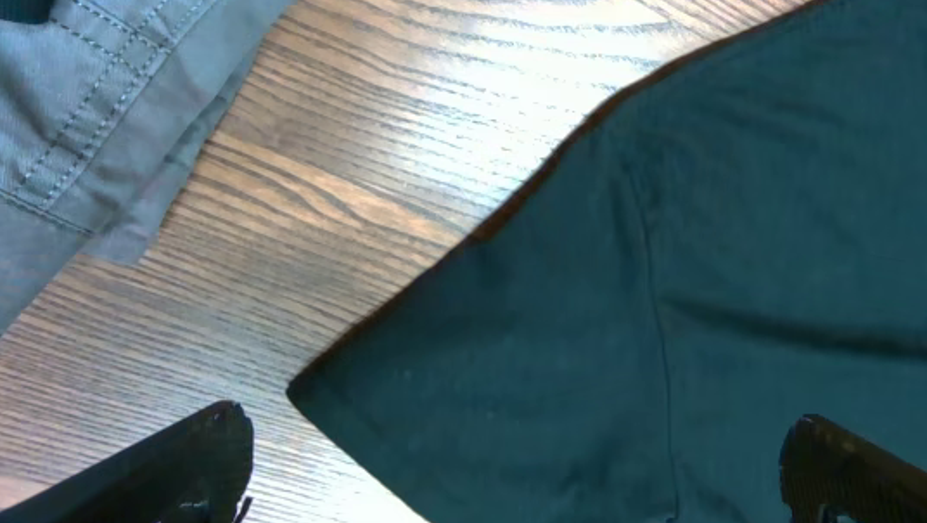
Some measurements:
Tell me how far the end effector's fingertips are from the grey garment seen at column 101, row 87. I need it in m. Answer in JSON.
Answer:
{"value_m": 0.154}
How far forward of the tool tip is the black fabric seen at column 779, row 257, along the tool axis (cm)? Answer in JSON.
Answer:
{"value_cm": 18.2}
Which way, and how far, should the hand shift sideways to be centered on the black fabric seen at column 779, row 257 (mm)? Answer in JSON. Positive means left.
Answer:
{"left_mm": -132}
